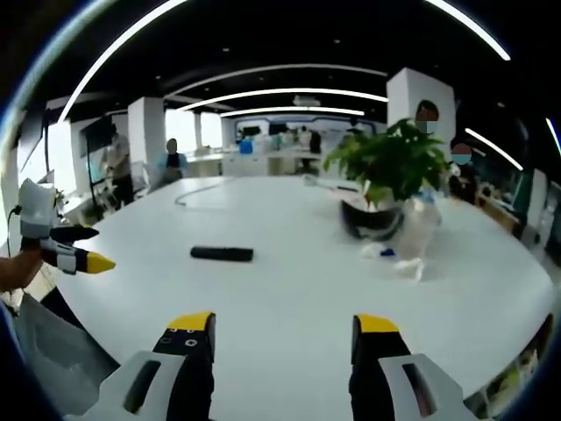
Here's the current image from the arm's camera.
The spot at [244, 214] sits 61.0cm from the camera.
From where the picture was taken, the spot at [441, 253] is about 36.4cm away.
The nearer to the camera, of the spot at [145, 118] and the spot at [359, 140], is the spot at [359, 140].
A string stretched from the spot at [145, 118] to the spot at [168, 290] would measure 471.9cm.
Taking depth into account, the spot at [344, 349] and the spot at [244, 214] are 50.4cm apart.
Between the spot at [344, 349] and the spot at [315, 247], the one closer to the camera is the spot at [344, 349].
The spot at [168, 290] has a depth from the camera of 28.8cm.
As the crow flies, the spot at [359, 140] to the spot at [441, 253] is 39.7cm.
